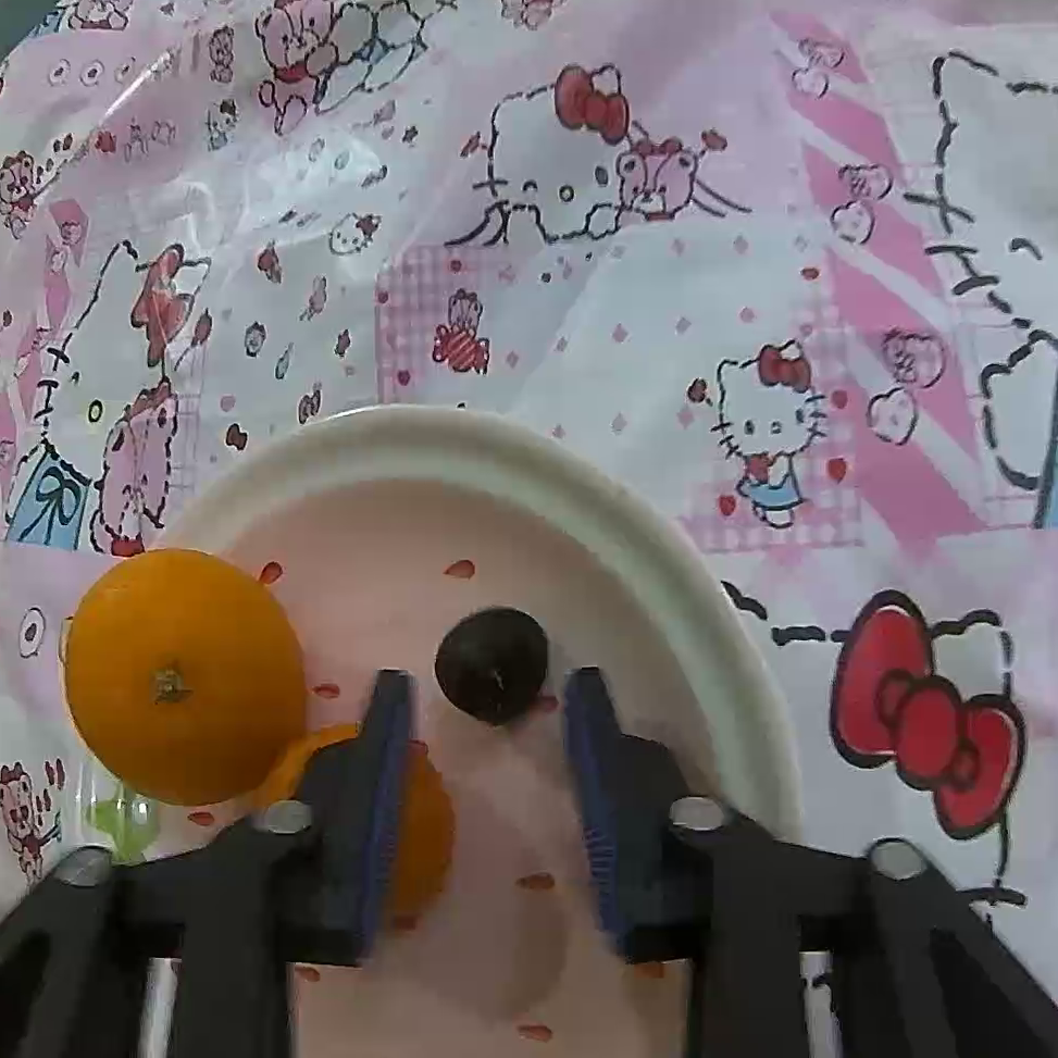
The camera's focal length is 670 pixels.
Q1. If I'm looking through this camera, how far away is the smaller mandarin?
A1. ~4.9 inches

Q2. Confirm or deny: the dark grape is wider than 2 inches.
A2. no

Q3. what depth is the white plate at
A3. ~4.1 inches

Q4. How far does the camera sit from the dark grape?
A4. ~5.3 inches

